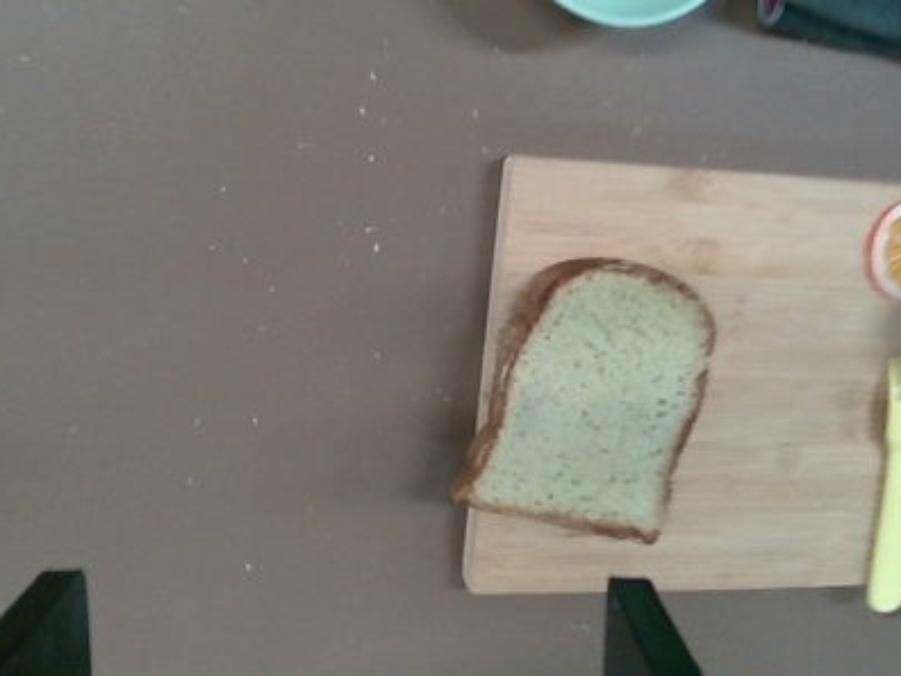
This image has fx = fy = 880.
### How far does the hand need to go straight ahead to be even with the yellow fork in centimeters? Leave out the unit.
32.7

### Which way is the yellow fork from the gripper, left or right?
right

